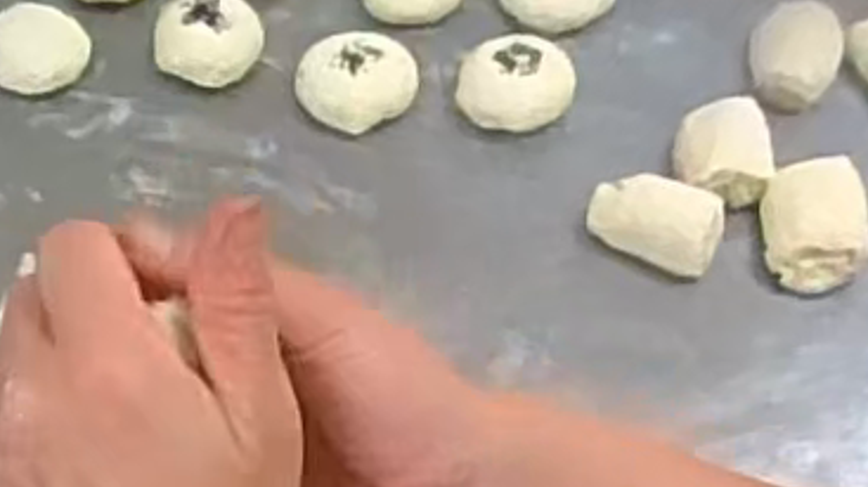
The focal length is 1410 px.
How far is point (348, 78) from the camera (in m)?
0.905
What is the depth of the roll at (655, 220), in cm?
84.1
